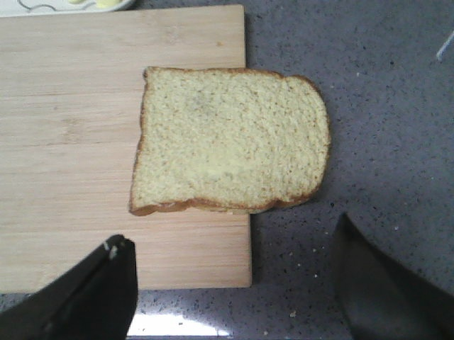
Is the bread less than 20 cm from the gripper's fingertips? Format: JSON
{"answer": true}
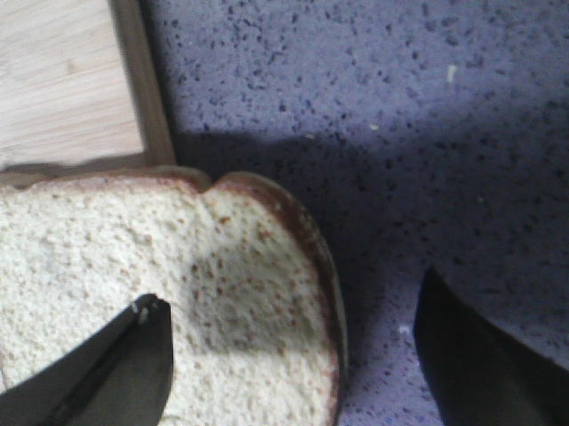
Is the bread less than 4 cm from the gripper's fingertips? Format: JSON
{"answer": true}
